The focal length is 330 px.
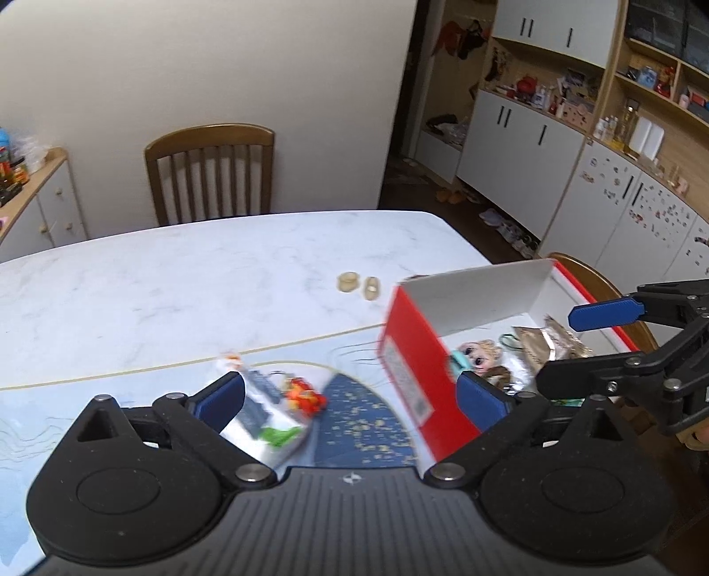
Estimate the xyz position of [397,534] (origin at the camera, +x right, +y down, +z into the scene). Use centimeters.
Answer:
(0.8, 3.9, 4.4)

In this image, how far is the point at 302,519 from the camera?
0.05 m

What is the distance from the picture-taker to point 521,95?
6.291ft

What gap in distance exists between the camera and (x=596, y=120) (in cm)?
130.3

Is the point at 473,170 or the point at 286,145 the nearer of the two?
the point at 286,145

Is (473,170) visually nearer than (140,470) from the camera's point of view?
No

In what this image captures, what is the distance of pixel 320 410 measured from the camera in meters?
0.31

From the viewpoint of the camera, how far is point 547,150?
65.38 inches

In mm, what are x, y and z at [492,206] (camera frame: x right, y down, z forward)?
(1126, -709, 2415)

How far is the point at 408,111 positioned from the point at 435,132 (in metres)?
0.35

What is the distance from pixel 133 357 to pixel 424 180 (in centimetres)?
284.5

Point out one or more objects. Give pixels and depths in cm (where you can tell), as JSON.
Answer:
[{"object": "desk", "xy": [186, 265], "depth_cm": 45.1}, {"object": "brown foil packet", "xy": [547, 346], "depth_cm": 35.1}, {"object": "clear toy packet", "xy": [270, 399]}, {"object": "orange-red toy", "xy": [305, 396], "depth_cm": 30.4}, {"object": "red-and-white box", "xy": [412, 385], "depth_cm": 31.4}, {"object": "blue mat", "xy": [358, 425], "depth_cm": 31.3}]

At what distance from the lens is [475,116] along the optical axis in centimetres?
212.2

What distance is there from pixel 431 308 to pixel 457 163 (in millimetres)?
2490

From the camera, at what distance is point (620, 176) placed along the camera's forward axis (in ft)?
4.13

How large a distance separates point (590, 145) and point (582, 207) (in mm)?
379

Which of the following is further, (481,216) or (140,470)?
(481,216)

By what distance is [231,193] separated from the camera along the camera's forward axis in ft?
3.60
